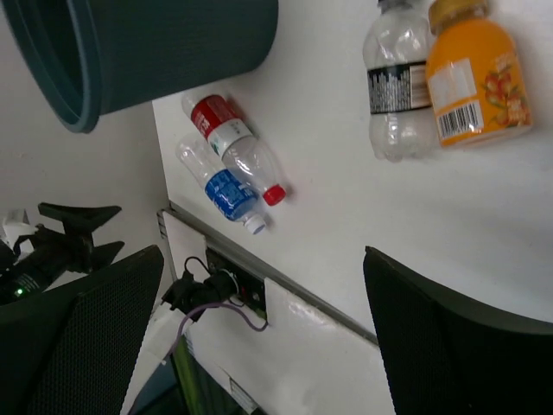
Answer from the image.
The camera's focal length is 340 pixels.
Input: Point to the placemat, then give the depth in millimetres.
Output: I don't see the placemat anywhere in the frame.
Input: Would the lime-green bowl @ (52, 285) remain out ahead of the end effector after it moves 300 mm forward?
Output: I don't see a lime-green bowl.
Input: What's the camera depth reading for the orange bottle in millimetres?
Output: About 240 mm
